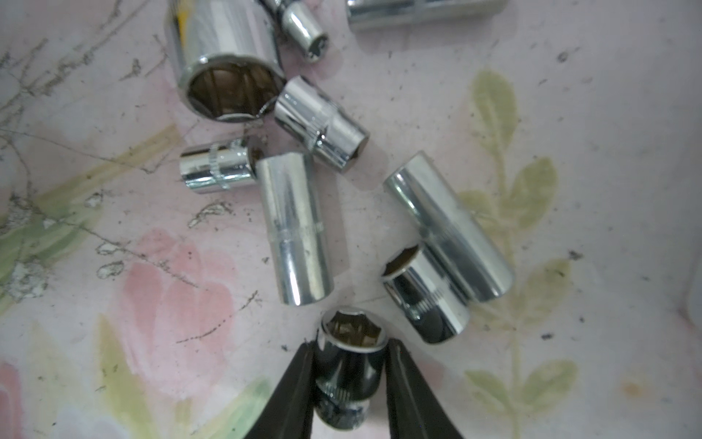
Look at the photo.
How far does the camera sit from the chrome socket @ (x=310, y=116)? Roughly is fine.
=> 8 cm
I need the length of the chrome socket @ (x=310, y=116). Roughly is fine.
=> 3 cm
